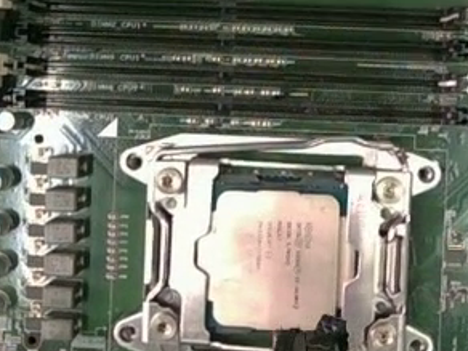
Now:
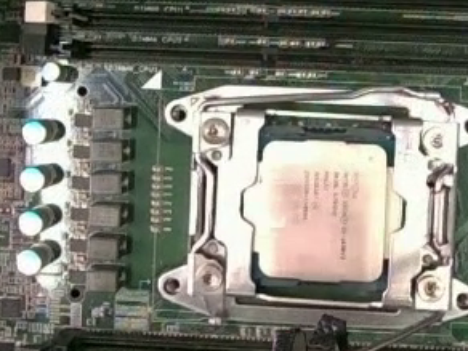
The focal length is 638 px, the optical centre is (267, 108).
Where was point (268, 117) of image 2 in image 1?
[222, 166]
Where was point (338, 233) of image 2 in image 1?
[292, 282]
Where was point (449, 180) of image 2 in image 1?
[402, 229]
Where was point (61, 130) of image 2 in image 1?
[17, 177]
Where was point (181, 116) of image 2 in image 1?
[137, 164]
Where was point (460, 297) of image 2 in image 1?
[414, 344]
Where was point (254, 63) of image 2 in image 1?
[208, 112]
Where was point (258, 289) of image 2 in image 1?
[213, 337]
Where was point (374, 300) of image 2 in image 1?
hidden
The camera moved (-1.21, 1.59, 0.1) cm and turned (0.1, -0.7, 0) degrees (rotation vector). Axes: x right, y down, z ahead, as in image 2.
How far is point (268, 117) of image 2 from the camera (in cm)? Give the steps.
Match in image 1: (222, 166)
Lens distortion: small
With the camera's turn undone = (222, 166) rotated by (-0.1, 0.7, 0) degrees = (230, 167)
Shift in y = 167 − 117 = 50 px
Pixels from centre = 167 − 108 = 59 px
Depth = (focal length × move down − pixels from centre × move ahead) ÷ shift = (638 × 1.59 − 59 × 0.1) ÷ 50 = (1014.42 − 5.9) ÷ 50 = 1008.52 ÷ 50 = 20.2 cm
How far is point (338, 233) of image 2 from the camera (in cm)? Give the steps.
Match in image 1: (292, 282)
Lens distortion: small
With the camera's turn undone = (292, 282) rotated by (-0.1, 0.7, 0) degrees = (300, 283)
Shift in y = 283 − 233 = 50 px
Pixels from centre = 283 − 108 = 175 px
Depth = (focal length × move down − pixels from centre × move ahead) ÷ shift = (638 × 1.59 − 175 × 0.1) ÷ 50 = (1014.42 − 17.5) ÷ 50 = 996.92 ÷ 50 = 19.9 cm
